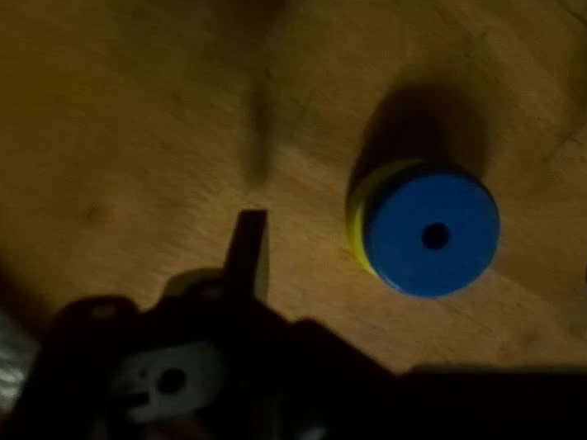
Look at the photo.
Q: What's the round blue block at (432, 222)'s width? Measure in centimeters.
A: 3cm
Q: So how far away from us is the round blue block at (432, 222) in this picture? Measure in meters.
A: 0.15m
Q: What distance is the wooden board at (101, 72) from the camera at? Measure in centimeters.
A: 16cm
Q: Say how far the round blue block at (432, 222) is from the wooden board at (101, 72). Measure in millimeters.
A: 94mm
